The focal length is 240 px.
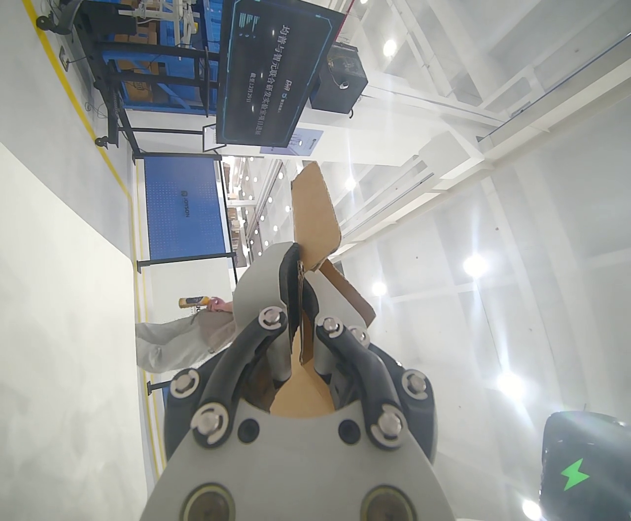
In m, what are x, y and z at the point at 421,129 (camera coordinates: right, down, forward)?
(1.810, -2.051, 3.466)

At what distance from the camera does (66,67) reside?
1.36 m

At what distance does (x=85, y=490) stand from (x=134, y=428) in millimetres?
261

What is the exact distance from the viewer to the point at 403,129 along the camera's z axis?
343.3 cm

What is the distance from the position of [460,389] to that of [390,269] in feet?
8.14

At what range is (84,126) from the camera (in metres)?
1.67

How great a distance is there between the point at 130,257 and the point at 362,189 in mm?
4256

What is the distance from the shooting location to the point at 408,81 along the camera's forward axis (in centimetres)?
352.8

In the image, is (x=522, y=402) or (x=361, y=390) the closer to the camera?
(x=361, y=390)

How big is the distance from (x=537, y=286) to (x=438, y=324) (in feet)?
5.15

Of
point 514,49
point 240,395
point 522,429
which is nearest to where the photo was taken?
point 240,395

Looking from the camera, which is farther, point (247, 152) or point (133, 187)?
point (247, 152)

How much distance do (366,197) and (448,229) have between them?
165.9 cm

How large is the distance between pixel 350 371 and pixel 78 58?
2.69 m

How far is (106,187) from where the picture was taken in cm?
207.3

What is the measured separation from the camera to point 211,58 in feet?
5.57

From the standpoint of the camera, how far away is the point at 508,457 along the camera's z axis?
3.21 metres

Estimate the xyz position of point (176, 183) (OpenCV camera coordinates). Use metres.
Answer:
(-1.709, -1.116, 3.177)

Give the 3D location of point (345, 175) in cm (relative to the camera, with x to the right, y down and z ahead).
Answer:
(90.8, -184.2, 486.8)

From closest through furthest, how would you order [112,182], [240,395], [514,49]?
[240,395], [112,182], [514,49]

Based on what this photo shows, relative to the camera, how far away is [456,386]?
3956 millimetres

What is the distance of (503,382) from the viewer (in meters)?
3.48

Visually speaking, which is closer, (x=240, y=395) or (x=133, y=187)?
(x=240, y=395)
